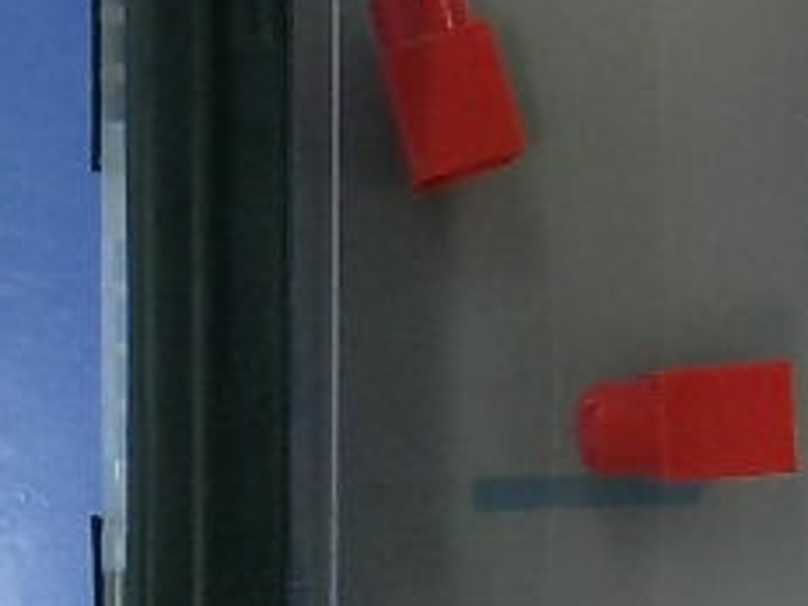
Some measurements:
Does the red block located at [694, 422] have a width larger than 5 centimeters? No
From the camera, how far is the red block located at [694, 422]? 44.8 centimeters
